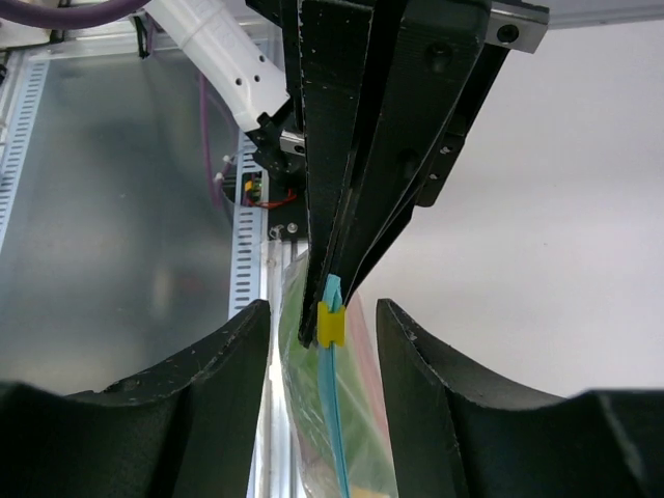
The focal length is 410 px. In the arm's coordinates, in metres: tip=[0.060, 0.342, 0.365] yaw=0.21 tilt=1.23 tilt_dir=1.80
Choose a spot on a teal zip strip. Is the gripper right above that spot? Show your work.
Teal zip strip: pixel (333, 280)
Going straight down, the gripper lands at: (322, 309)
Gap right in the image: about 0.004 m
Gap up in the image: about 0.009 m
Image right, in the arm's axes = (cos(yaw), sin(yaw)) = (cos(0.21), sin(0.21)) = (0.978, 0.208)
Image up, in the arm's axes = (-sin(yaw), cos(yaw)) = (-0.208, 0.978)
Move = gap right * image right + gap up * image up = 0.004 * (0.978, 0.208) + 0.009 * (-0.208, 0.978) = (0.002, 0.010) m
New position = tip + move = (0.060, 0.342) + (0.002, 0.010) = (0.062, 0.352) m
Length of the move = sqrt(0.002^2 + 0.010^2) = 0.010 m
Lined up (within 0.02 m)? 0.010 < 0.02, so yes
